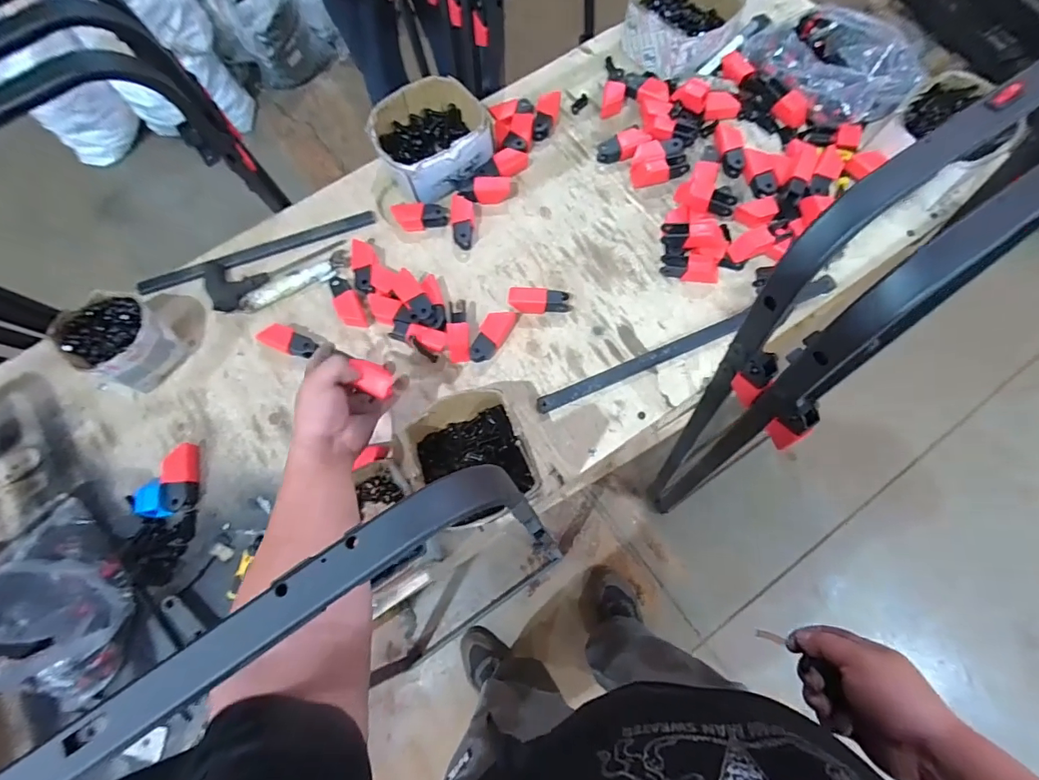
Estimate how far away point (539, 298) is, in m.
0.660
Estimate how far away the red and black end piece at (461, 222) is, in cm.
72.6
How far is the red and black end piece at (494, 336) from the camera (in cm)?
66.3
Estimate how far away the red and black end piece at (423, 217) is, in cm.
73.2
